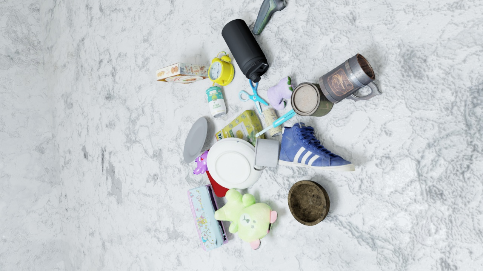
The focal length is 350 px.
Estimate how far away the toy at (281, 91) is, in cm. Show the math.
Edges: (282, 78), (282, 109)
Physical span across the view ~ 9.1 cm
Span in pixels = 109 - 78 = 31 px
Depth = focal length * physical span / span in pixels = 350 * 9.1 / 31 = 102.7 cm
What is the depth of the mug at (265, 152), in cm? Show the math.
Edges: (260, 138), (260, 170)
Physical span across the view ~ 9.5 cm
Span in pixels = 170 - 138 = 32 px
Depth = focal length * physical span / span in pixels = 350 * 9.5 / 32 = 103.9 cm
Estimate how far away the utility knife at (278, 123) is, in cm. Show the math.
Edges: (257, 136), (294, 111)
Physical span across the view ~ 13.0 cm
Span in pixels = sqrt((294 - 257)**2 + (136 - 111)**2) = 45 px
Depth = focal length * physical span / span in pixels = 350 * 13.0 / 45 = 101.1 cm
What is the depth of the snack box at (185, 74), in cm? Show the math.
Edges: (156, 71), (208, 74)
Physical span across the view ~ 18.8 cm
Span in pixels = sqrt((208 - 156)**2 + (74 - 71)**2) = 52 px
Depth = focal length * physical span / span in pixels = 350 * 18.8 / 52 = 126.5 cm
